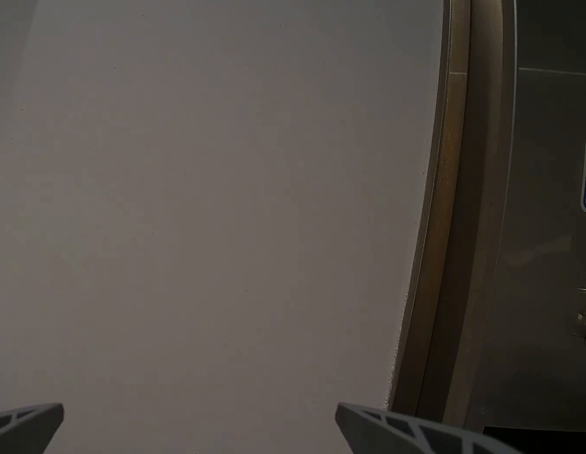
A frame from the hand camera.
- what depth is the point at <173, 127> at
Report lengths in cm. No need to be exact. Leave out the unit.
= 25
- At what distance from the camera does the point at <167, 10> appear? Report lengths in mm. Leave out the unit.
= 259
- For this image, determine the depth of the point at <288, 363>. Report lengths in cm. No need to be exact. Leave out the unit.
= 27
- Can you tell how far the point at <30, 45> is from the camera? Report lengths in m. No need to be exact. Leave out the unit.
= 0.23
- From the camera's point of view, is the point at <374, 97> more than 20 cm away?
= yes
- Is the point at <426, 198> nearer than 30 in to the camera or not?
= yes
